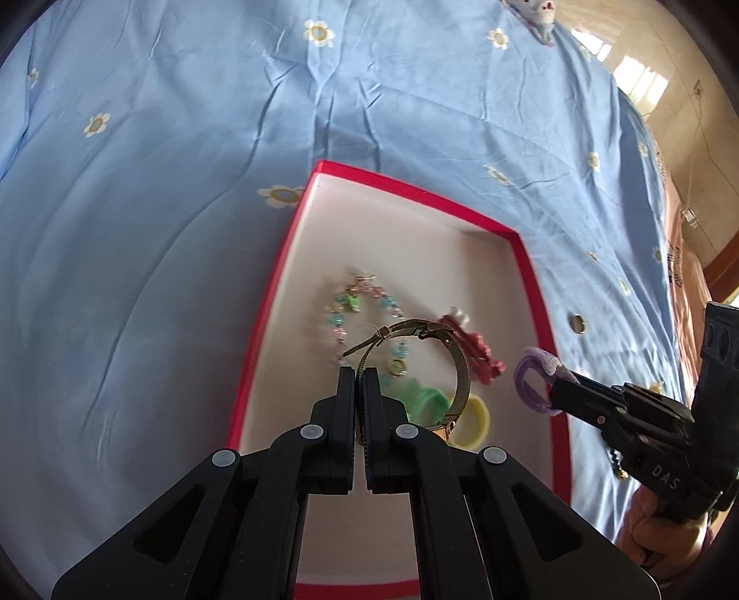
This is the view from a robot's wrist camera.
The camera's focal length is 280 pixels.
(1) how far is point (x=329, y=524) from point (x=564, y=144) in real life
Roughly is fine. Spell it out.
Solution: sixty-six centimetres
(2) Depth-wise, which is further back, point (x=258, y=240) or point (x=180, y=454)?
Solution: point (x=258, y=240)
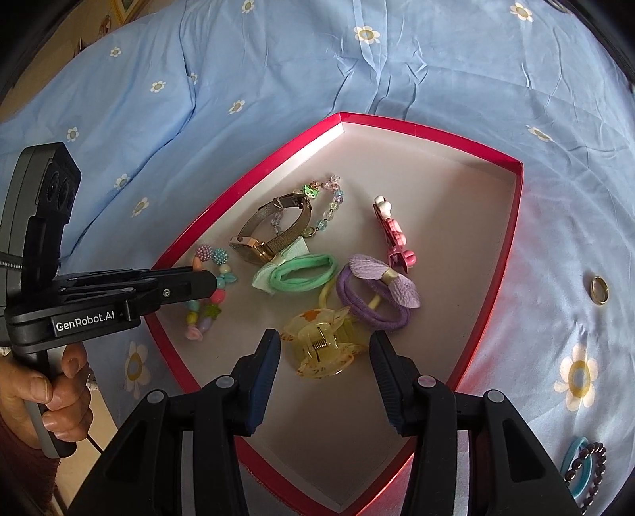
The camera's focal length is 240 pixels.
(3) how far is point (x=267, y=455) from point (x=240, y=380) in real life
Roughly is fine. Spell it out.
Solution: six centimetres
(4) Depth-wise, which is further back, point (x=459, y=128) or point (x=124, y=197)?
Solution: point (x=124, y=197)
